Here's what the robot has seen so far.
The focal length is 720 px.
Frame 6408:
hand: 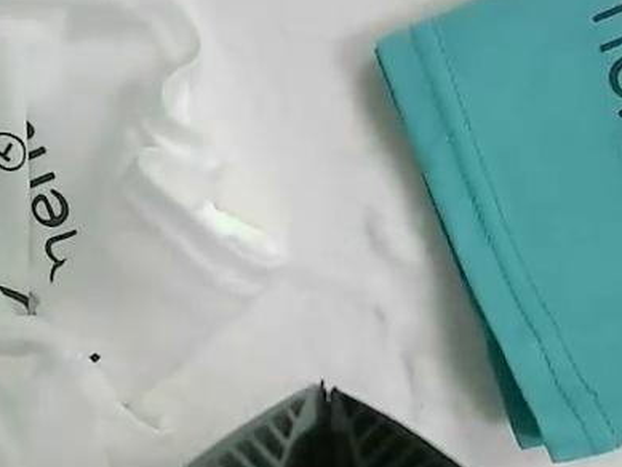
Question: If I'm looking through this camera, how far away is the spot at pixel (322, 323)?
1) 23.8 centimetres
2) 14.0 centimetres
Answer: 1

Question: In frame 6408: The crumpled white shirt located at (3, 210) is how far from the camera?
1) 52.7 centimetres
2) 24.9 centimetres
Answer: 2

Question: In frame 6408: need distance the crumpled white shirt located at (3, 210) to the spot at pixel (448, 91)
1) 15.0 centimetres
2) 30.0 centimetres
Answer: 1

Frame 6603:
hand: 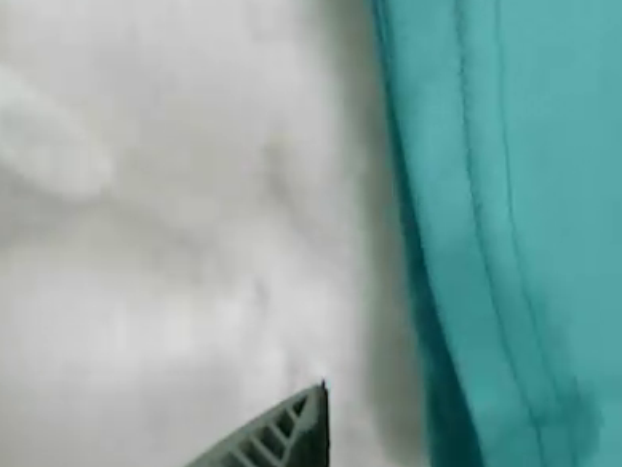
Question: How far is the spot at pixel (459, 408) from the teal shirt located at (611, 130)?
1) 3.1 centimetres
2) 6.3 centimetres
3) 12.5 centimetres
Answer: 2

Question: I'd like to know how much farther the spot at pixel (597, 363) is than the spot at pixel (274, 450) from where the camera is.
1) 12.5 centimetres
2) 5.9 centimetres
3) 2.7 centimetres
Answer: 3

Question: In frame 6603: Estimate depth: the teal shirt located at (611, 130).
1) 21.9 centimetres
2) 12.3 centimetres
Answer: 2

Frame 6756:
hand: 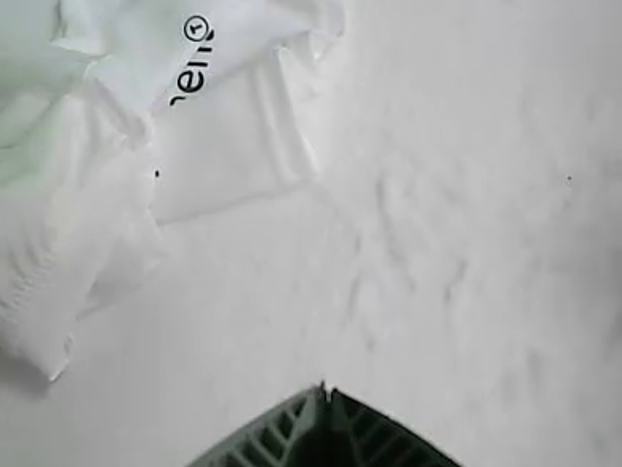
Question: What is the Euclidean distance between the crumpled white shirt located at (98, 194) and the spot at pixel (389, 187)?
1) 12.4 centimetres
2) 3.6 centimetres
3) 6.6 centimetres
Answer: 1

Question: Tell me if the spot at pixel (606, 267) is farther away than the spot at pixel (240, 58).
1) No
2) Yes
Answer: 1

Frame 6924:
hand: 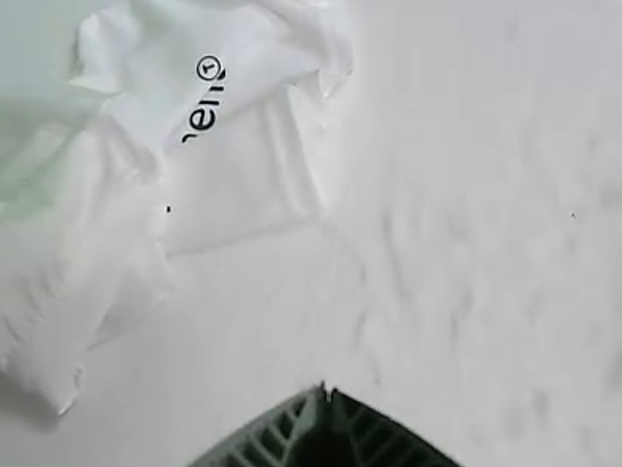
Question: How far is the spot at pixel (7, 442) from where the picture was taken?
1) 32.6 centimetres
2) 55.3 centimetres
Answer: 1

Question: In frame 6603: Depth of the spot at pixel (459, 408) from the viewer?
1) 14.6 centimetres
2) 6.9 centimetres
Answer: 1

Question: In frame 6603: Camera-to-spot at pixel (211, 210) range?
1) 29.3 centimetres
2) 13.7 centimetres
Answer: 2

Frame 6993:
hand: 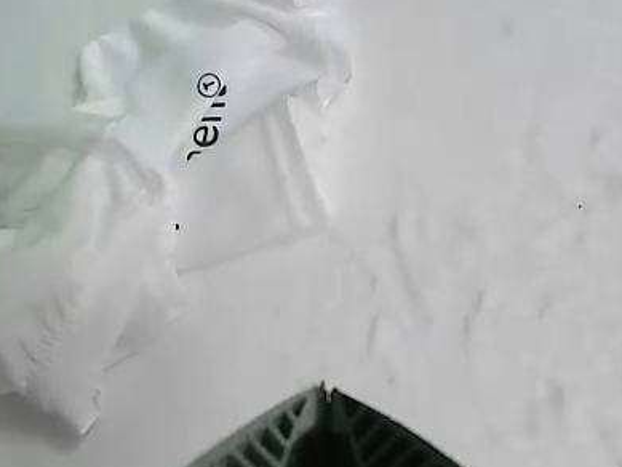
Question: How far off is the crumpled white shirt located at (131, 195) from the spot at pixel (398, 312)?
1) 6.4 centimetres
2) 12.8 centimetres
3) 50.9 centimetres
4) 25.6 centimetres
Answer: 2

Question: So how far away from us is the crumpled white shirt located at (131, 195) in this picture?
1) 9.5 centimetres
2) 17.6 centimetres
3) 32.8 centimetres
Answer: 3

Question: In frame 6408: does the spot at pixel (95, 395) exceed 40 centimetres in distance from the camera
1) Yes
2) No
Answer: 2

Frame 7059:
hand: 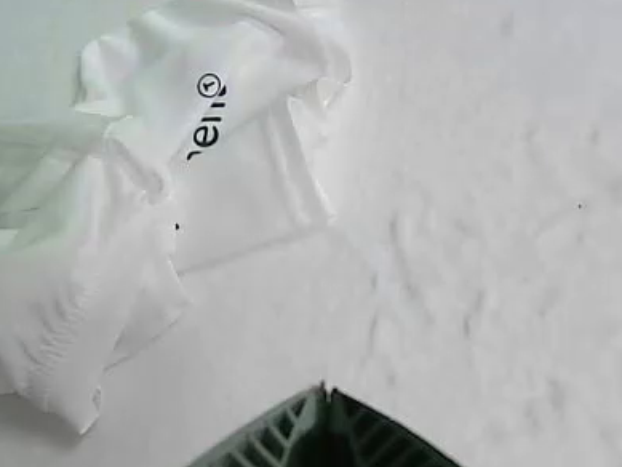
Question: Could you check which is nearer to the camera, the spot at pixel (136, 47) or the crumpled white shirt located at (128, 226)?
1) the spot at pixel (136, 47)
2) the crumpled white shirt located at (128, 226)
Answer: 2

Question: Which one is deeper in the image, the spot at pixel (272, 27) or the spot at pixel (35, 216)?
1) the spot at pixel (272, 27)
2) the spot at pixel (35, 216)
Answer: 1

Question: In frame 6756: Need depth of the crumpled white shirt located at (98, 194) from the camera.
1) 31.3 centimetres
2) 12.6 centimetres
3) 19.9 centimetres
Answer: 1

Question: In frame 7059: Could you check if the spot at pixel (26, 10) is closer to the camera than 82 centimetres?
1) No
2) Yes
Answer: 2

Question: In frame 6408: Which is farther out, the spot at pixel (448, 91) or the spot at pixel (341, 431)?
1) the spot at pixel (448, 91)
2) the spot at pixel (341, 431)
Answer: 1

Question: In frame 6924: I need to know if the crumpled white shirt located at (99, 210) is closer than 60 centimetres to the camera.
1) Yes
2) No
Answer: 1

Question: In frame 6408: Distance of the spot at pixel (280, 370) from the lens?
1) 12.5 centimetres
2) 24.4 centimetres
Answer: 2

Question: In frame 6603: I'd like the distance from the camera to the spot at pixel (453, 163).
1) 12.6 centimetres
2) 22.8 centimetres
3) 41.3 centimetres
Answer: 1

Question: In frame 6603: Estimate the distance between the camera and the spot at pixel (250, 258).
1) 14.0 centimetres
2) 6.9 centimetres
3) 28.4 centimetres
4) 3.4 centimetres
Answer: 1

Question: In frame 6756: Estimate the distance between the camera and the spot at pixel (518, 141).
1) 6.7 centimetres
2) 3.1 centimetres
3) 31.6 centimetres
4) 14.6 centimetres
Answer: 3

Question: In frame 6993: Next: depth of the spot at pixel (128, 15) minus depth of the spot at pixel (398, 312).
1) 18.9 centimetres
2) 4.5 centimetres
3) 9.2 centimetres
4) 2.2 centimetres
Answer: 3

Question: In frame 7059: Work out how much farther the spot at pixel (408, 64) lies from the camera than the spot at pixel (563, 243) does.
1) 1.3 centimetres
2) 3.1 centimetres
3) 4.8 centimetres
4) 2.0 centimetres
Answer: 3

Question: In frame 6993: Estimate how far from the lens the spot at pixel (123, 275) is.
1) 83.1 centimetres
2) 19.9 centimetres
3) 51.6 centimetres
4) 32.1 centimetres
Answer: 4

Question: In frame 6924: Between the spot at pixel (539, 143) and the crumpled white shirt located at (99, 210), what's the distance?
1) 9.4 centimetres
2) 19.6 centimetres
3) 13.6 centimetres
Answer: 2

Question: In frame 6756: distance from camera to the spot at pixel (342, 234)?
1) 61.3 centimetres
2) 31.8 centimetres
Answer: 2

